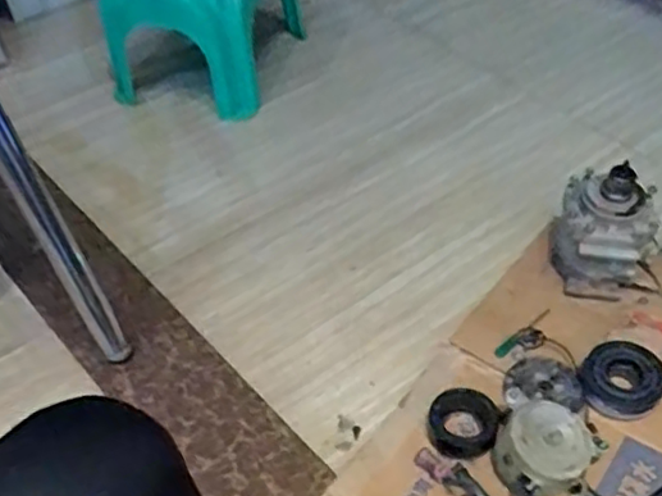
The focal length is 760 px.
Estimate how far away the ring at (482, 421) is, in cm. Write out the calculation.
Endpoints: (426, 420), (502, 420)
True size ≈ 9.4 cm
Apparent size = 502 - 426 = 76 px
Distance = focal length * true size / apparent size = 760 * 9.4 / 76 = 94.0 cm
